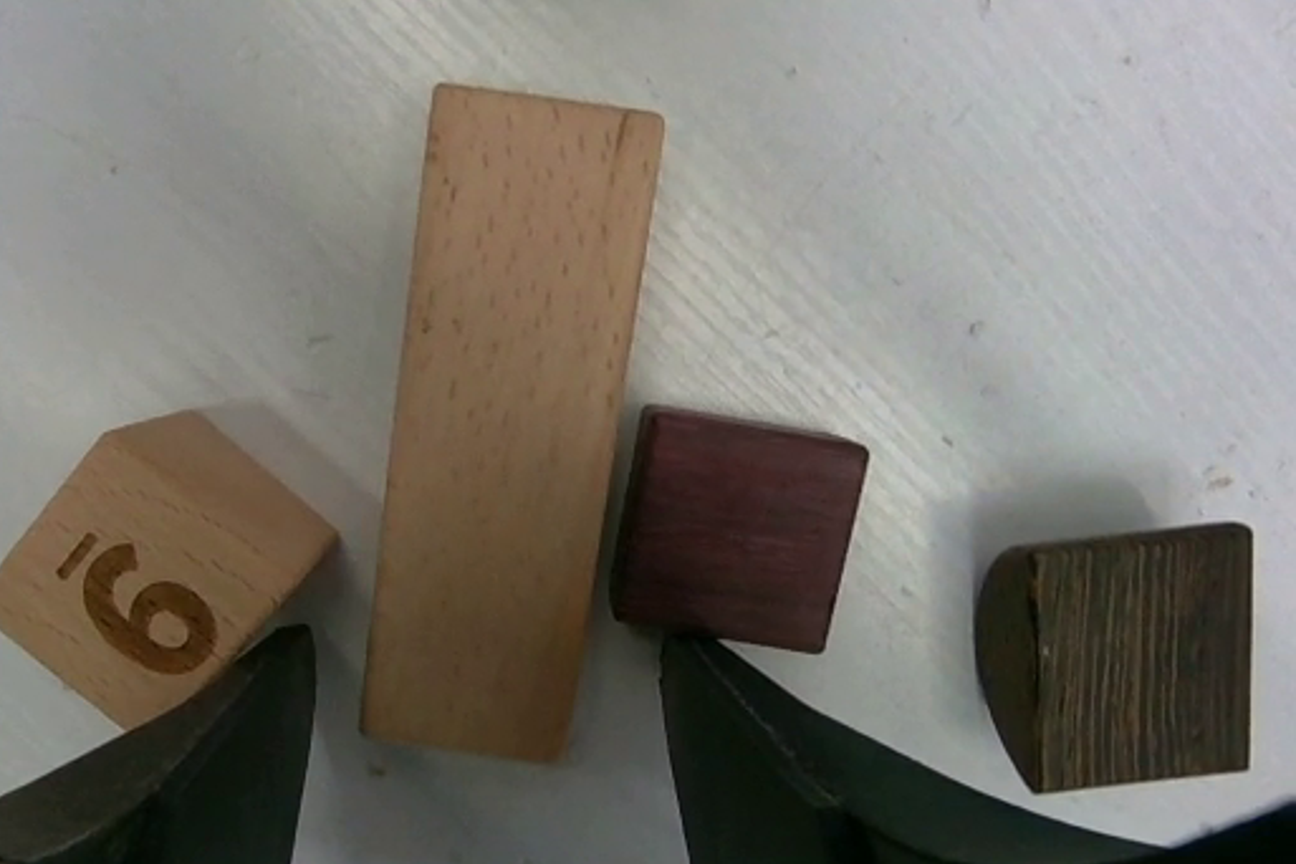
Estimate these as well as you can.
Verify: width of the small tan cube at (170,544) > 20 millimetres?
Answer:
Yes
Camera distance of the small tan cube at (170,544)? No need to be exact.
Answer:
120 millimetres
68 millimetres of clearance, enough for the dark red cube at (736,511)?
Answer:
Yes
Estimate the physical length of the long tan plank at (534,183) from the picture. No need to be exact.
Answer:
86 millimetres
